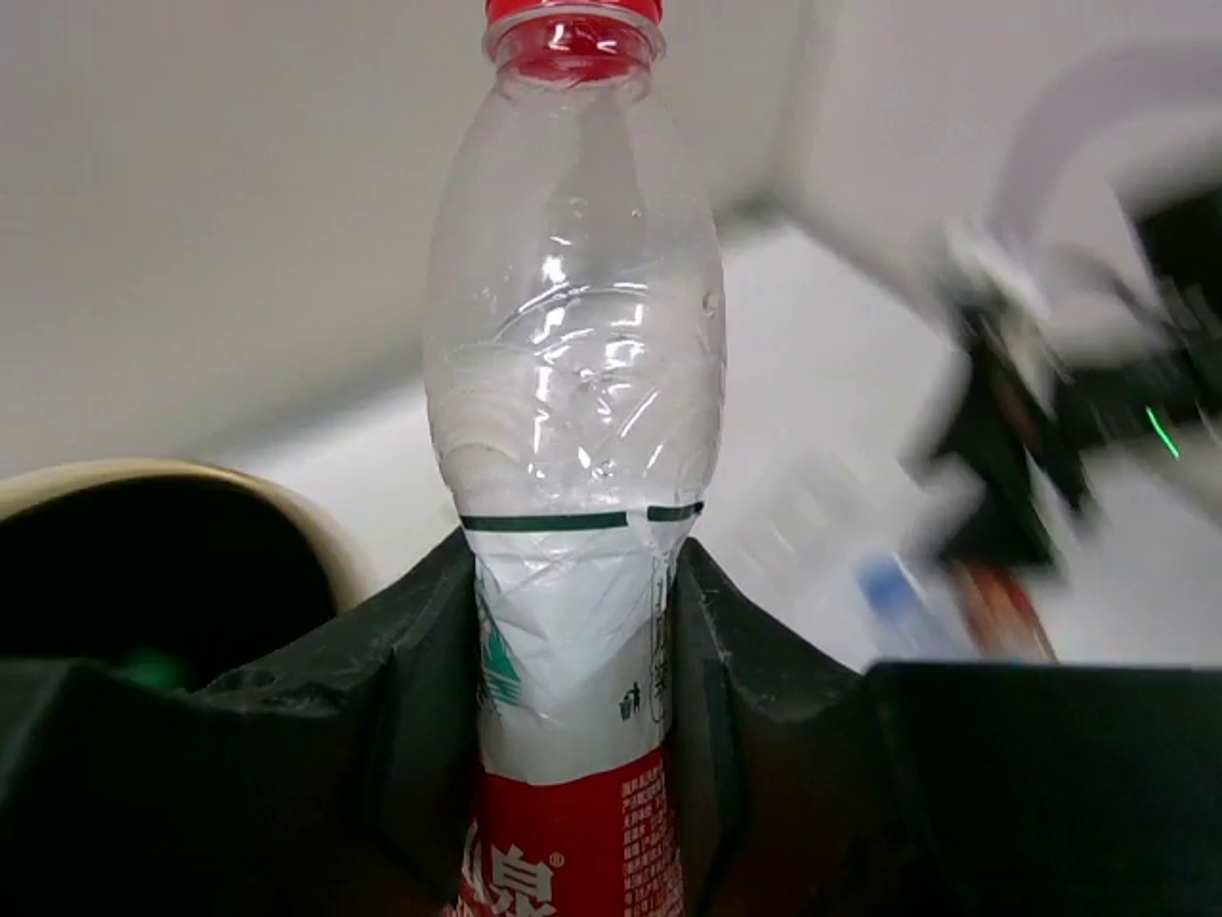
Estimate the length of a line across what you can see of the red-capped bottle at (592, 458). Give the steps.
Real span ≈ 5.0 cm
Edge pixels: (436, 458), (716, 458)
Span in the image = 716 − 436 = 280 px
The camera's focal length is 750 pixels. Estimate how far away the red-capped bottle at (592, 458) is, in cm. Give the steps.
Distance from the camera = focal length × real span ÷ span in the image = 750 × 5.0 ÷ 280 = 13.4 cm
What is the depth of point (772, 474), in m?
0.65
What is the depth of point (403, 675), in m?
0.08
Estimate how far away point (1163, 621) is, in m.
0.57
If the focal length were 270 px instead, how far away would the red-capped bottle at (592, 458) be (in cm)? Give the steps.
Distance from the camera = focal length × real span ÷ span in the image = 270 × 5.0 ÷ 280 = 4.8 cm
